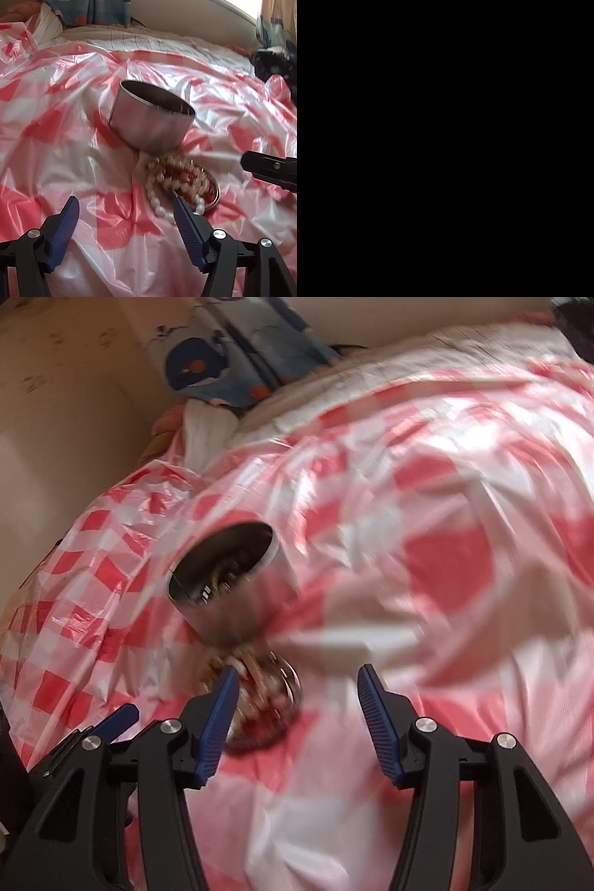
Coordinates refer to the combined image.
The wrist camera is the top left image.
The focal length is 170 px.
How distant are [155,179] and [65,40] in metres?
0.706

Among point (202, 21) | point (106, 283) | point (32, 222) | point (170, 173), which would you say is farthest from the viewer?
point (202, 21)

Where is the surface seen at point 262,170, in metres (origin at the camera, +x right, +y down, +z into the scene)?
(0.102, 0.018, 0.128)

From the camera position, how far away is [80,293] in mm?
69

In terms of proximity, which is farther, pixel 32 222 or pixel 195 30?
pixel 195 30

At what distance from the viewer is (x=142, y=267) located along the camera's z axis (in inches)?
3.43

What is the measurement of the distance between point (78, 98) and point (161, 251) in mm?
191

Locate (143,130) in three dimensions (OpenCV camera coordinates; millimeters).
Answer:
(-5, -18, 173)

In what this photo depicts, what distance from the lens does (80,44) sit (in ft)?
1.310

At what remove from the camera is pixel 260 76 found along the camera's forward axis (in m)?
0.717

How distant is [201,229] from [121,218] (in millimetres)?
64

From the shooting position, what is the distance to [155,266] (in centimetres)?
8.9

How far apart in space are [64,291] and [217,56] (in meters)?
1.019

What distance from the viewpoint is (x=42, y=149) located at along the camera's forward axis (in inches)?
5.60

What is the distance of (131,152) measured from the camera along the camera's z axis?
0.182 meters

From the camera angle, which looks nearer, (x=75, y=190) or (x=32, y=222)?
(x=32, y=222)

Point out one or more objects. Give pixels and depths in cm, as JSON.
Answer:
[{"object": "round metal tin", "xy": [150, 121], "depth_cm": 16.7}, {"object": "striped white cover", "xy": [140, 38], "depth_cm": 68.6}, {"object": "red-and-white checked plastic sheet", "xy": [13, 146], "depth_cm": 12.3}]

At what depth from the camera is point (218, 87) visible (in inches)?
16.31
